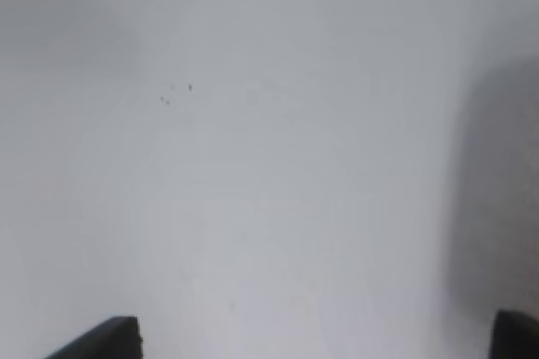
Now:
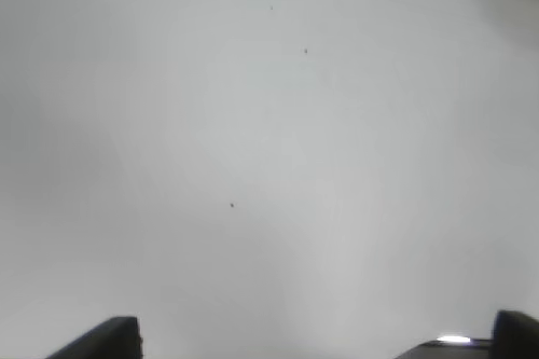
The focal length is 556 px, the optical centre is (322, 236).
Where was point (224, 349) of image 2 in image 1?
out of view
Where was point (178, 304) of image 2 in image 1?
out of view
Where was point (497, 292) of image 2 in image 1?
out of view
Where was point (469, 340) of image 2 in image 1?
out of view
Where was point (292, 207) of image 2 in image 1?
out of view
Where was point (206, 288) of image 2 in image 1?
out of view
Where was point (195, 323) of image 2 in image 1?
out of view
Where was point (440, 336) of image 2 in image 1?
out of view
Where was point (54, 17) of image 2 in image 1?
out of view
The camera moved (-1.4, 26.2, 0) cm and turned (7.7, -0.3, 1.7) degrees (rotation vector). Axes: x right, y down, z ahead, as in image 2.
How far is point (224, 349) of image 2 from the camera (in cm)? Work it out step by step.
In image 1: out of view, so can't triangulate
Depth ≈ 32.8 cm
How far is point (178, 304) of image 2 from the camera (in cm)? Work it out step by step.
In image 1: out of view, so can't triangulate
Depth ≈ 32.4 cm
